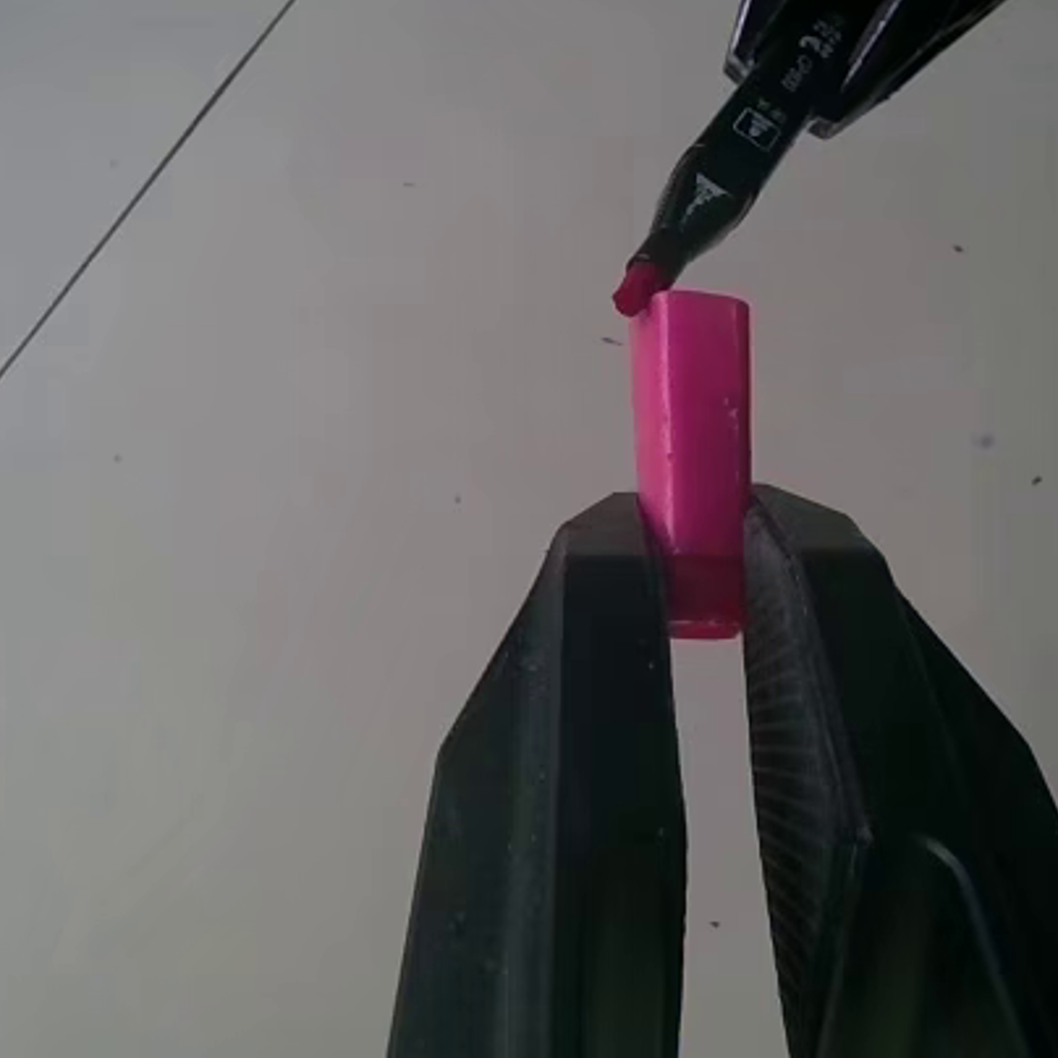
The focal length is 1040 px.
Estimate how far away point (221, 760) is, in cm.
15.7
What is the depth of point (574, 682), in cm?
6.8
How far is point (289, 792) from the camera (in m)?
0.154
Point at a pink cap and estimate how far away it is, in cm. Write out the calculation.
Position in the image: (692, 336)
Endpoints: (688, 291), (695, 637)
Size in pixels = √((695 - 688)² + (637 - 291)²) = 346 px
Actual size ≈ 3.4 cm
Distance from the camera = focal length · actual size / size in pixels = 1040 · 3.4 / 346 = 10.2 cm
